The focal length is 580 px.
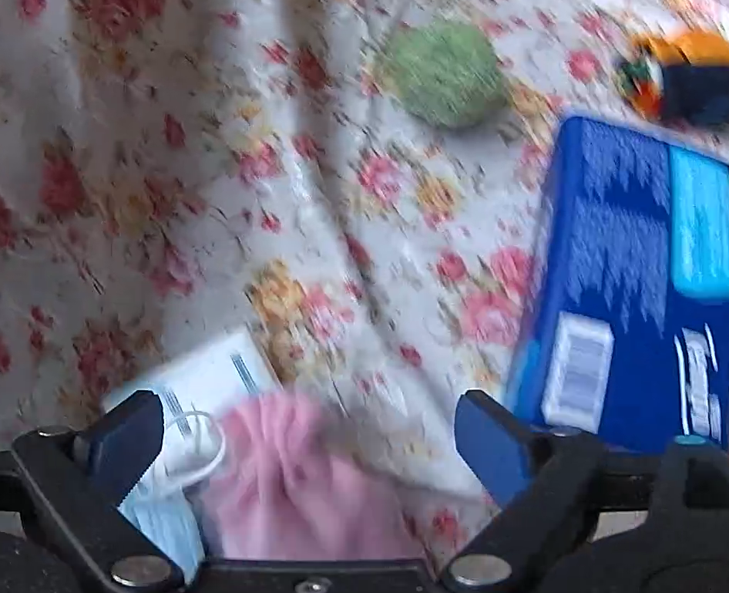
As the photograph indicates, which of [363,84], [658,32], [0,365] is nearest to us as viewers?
[0,365]

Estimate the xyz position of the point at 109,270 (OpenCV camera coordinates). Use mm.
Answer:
(-103, -10, 217)

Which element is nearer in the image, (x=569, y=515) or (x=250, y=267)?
(x=569, y=515)

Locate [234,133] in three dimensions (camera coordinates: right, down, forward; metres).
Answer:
(-0.061, -0.078, 0.262)

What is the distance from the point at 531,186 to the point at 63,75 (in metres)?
0.225

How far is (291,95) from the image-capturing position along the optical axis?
10.24 inches

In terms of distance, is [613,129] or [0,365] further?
[613,129]

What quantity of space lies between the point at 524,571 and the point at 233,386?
16.8 cm

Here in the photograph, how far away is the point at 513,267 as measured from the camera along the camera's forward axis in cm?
26.8

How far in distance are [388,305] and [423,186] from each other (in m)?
0.067

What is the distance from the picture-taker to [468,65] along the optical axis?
26.5 centimetres

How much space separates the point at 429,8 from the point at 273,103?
0.473 feet

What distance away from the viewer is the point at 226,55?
0.260 meters

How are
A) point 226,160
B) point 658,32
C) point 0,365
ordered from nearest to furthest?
point 0,365 < point 226,160 < point 658,32

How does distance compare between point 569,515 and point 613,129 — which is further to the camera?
point 613,129

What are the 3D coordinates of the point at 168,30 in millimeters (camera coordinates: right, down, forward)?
(-87, -120, 230)

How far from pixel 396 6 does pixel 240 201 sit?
170 mm

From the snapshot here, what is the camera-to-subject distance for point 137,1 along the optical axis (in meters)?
0.205

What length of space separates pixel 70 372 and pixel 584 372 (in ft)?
0.623

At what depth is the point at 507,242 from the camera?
0.273 meters

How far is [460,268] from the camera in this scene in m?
0.268

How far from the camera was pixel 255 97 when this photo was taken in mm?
263

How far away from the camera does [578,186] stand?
0.724ft
